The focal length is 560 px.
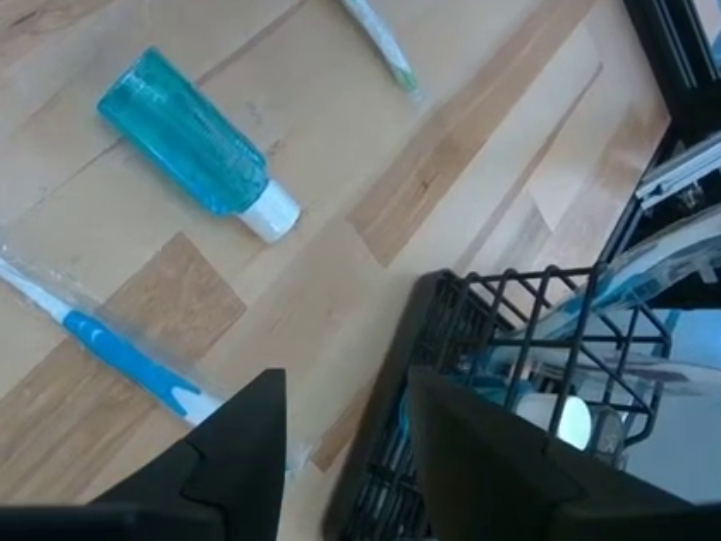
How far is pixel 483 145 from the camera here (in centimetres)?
36.8

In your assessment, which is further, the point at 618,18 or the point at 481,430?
the point at 618,18

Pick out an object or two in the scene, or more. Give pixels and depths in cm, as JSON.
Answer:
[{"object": "blue toothbrush", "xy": [60, 311], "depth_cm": 19.4}]

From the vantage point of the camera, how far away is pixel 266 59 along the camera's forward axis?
0.27 m

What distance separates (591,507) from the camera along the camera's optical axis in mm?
59

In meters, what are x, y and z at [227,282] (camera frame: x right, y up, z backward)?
(-0.060, -0.005, -0.244)

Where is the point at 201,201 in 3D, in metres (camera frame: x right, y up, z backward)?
(-0.067, 0.029, -0.230)

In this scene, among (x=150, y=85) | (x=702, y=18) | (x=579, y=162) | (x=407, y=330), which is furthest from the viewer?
(x=702, y=18)

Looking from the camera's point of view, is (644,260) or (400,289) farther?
(400,289)

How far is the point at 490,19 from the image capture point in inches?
15.03

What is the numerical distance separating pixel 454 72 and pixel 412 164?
7.3 cm

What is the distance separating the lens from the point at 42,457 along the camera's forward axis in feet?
0.62

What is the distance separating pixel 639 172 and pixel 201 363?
0.42 metres

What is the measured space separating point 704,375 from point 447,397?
178 mm

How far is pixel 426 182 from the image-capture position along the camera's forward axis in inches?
13.07

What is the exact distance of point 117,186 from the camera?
0.22m

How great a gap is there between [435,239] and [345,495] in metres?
0.15

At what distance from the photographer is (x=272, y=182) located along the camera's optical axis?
0.24 metres
